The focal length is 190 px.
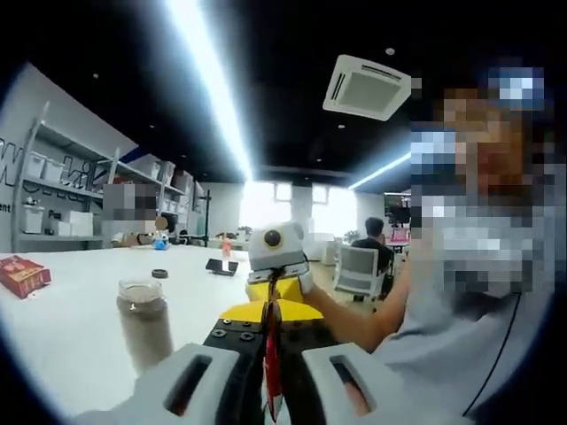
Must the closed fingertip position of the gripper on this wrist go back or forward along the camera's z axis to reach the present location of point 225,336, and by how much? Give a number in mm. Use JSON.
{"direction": "back", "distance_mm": 59}

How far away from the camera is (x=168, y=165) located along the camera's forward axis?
3.436m

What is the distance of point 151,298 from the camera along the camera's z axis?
0.167m

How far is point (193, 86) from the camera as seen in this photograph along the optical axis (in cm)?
177.4

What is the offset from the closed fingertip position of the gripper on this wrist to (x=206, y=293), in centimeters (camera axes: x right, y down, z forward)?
(-25.4, 23.5, 47.5)

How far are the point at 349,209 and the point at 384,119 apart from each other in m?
3.488

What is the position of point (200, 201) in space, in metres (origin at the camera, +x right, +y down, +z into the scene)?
(-0.984, -0.165, 2.244)

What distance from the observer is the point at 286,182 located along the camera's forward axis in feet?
17.522

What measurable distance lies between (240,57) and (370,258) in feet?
8.518

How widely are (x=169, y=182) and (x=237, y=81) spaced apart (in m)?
2.728

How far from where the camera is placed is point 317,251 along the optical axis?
508.2 cm

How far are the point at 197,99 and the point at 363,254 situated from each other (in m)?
2.899

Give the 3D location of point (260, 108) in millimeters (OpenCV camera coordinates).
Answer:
(-243, -1510, 2363)

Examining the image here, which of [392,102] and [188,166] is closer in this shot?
[392,102]

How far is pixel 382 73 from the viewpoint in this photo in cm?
121.6

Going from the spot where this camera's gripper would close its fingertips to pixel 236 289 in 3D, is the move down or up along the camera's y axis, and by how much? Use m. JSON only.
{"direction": "down", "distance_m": 0.248}

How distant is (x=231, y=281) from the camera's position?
0.796 metres

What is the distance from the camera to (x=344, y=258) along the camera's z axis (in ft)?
6.870

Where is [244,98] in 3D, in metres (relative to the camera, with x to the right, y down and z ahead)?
(-0.453, -1.548, 2.137)

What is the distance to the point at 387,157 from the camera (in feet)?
11.415

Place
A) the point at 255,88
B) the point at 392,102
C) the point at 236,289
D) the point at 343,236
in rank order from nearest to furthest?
the point at 236,289 → the point at 392,102 → the point at 255,88 → the point at 343,236

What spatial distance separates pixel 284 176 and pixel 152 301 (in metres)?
5.328

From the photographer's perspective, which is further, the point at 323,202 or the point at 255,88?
the point at 323,202

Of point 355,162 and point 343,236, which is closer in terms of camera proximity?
point 355,162

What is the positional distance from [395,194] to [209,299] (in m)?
2.744

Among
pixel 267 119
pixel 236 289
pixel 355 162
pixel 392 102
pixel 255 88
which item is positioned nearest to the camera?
pixel 236 289

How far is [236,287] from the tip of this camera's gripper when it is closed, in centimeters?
65.8
